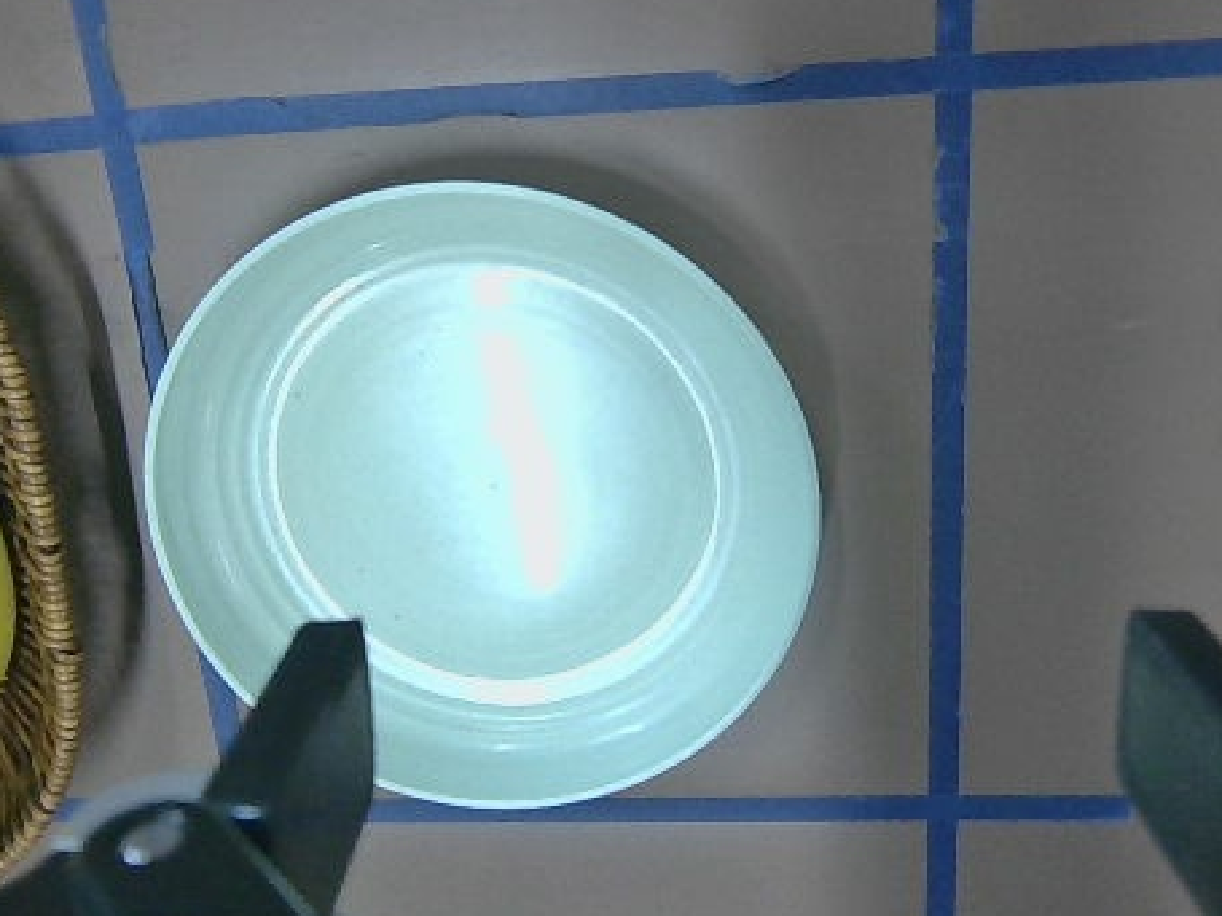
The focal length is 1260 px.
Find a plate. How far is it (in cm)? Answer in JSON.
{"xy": [465, 420], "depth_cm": 37.5}
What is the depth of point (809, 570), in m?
0.361
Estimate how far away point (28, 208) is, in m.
0.371
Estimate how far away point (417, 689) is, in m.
0.401
